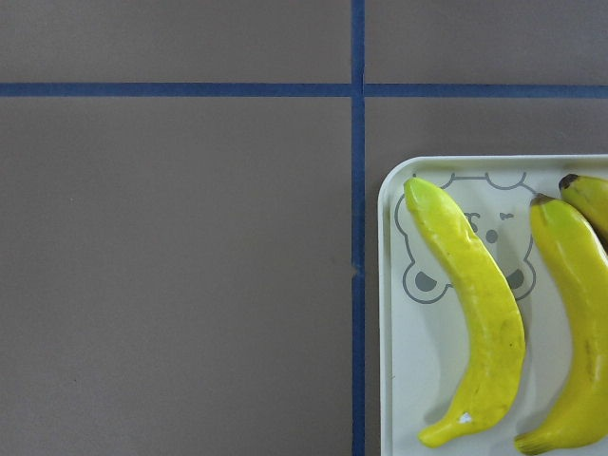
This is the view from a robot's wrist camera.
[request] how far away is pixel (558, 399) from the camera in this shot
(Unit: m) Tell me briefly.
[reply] I'd say 0.347 m.
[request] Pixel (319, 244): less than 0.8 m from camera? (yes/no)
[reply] Yes.
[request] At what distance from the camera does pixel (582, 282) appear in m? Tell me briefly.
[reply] About 0.312 m from the camera.
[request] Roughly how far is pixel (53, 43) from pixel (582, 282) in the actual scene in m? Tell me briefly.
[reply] Roughly 0.418 m.
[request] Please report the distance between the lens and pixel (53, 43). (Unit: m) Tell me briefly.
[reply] Approximately 0.321 m.
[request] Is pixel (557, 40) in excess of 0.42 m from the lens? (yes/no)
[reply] No.
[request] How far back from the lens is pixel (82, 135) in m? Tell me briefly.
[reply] 0.325 m, roughly.
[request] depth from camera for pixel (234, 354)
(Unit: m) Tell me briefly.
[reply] It's 0.336 m away.
